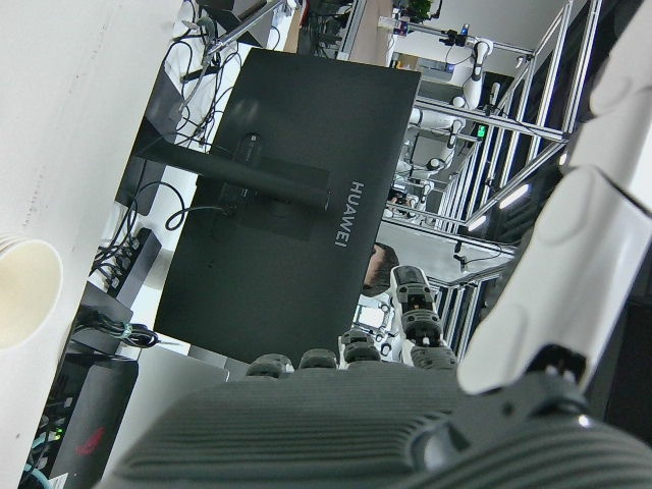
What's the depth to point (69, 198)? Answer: Approx. 53.0 cm.
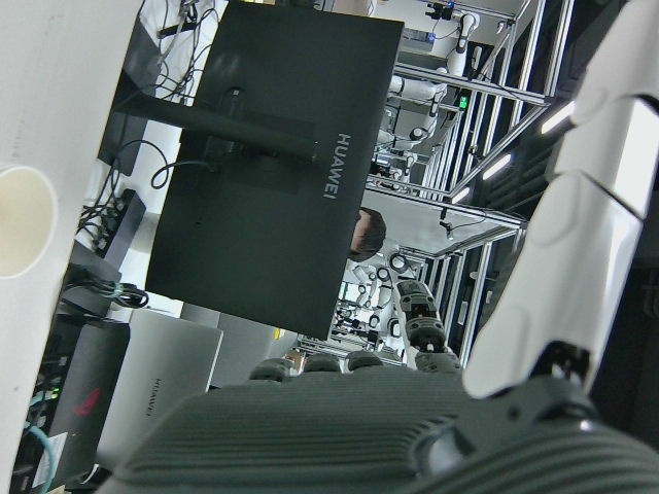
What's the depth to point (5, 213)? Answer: Approx. 43.4 cm.
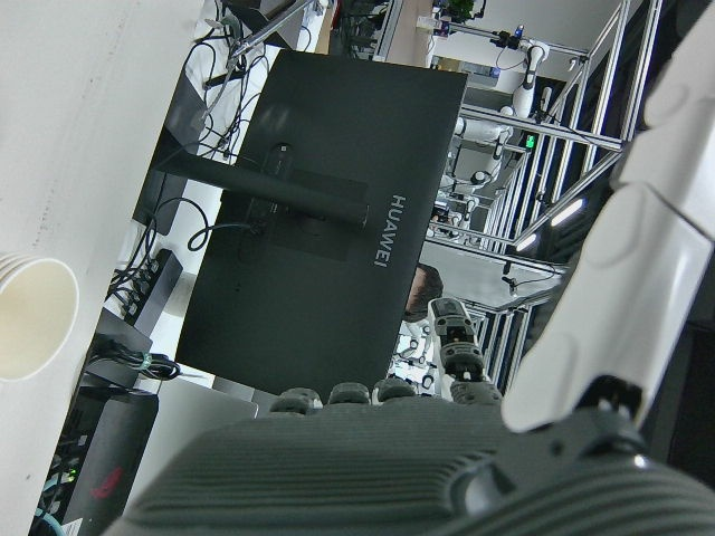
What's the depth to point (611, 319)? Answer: Approx. 8.0 cm.
